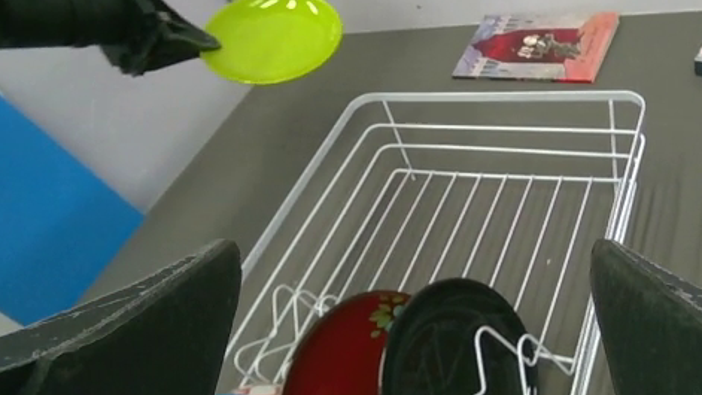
What is the depth gap between the gripper fingertips and the black plate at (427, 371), along the approach direction only? Roughly is fine.
7 centimeters
